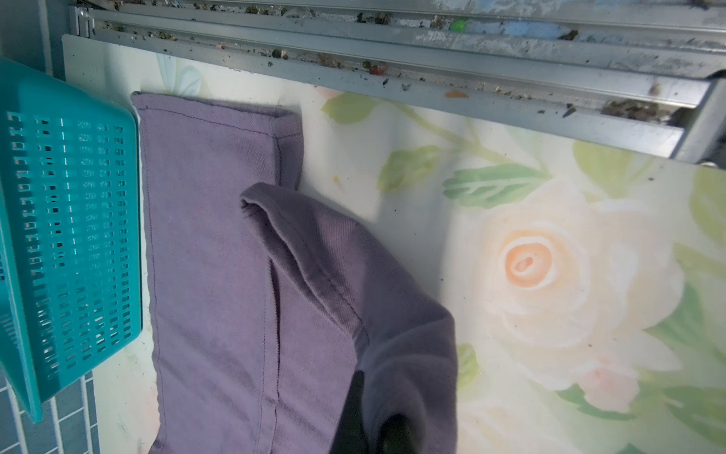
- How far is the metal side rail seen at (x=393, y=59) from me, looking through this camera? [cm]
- 17.2 centimetres.
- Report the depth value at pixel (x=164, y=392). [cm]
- 35.5 centimetres.
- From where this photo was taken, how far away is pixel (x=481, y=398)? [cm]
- 15.8 centimetres.
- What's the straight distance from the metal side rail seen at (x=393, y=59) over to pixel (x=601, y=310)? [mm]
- 180 millimetres.
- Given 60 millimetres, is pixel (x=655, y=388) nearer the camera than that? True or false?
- False.
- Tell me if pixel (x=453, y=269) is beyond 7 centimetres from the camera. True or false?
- True.
